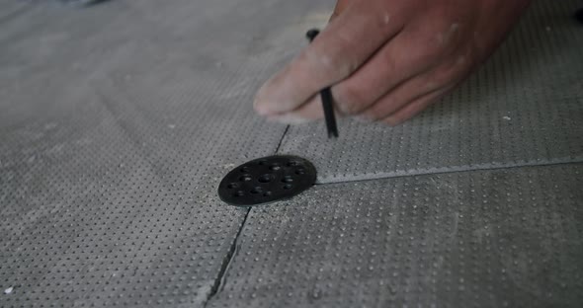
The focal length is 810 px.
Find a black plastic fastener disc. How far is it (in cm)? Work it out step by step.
Position in the image: (267, 181)
Opposite edges: (218, 192), (315, 169)
Size in the image = √((315 − 218)² + (192 − 169)²) = 100 px
Real size ≈ 5.0 cm
Distance from the camera = focal length × real size ÷ size in the image = 810 × 5.0 ÷ 100 = 40.5 cm
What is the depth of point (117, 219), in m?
0.404
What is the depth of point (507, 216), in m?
0.352
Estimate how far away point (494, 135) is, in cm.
40.8
